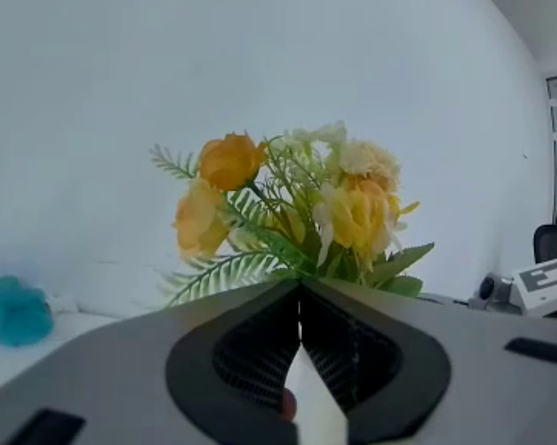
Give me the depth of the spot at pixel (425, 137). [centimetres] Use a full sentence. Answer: The estimated depth of the spot at pixel (425, 137) from the camera is 65.0 cm.
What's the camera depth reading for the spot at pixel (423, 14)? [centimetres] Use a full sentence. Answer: The spot at pixel (423, 14) is at a depth of 56.5 cm.
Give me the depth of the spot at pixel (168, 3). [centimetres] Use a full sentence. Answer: Seen from the camera, the spot at pixel (168, 3) lies at a depth of 34.2 cm.
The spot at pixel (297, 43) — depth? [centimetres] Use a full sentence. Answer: The picture puts the spot at pixel (297, 43) at a depth of 45.5 cm.
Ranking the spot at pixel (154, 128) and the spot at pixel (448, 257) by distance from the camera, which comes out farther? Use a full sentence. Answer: Comparing the spot at pixel (154, 128) with the spot at pixel (448, 257), the object at greater depth is the spot at pixel (448, 257).
